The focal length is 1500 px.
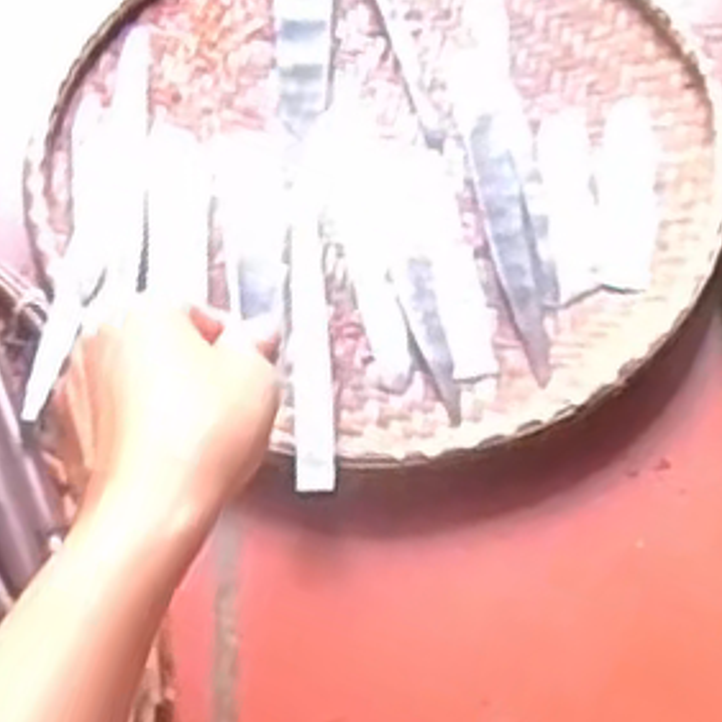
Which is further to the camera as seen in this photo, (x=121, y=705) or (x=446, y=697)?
(x=446, y=697)

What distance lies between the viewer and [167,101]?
76.4 cm

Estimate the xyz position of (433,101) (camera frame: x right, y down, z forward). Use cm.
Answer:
(3.7, -13.3, 76.2)

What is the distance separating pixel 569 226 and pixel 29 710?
1.317 feet

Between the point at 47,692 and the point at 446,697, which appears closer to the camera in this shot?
the point at 47,692

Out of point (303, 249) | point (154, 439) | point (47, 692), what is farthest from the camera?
point (303, 249)

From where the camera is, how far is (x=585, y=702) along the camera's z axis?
62.6cm

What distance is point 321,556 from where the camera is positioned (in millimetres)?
662

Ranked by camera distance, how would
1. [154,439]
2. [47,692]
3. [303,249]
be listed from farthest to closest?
[303,249], [154,439], [47,692]

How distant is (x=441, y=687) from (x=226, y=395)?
211mm

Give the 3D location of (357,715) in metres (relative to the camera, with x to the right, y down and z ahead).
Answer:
(-0.002, 0.143, 0.625)

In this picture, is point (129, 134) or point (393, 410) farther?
point (129, 134)

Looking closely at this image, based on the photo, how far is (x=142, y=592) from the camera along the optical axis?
43.5 cm

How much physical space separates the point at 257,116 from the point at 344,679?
0.289m

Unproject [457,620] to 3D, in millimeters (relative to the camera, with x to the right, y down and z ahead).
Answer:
(40, 108, 645)

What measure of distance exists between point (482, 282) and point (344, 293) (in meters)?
0.065

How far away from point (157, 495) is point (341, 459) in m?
0.208

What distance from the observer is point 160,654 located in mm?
624

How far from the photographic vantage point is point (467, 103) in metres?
0.761

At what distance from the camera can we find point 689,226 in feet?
2.330

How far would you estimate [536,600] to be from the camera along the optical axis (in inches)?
25.47

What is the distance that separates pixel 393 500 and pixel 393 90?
0.221 meters

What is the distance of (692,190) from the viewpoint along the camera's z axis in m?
0.719
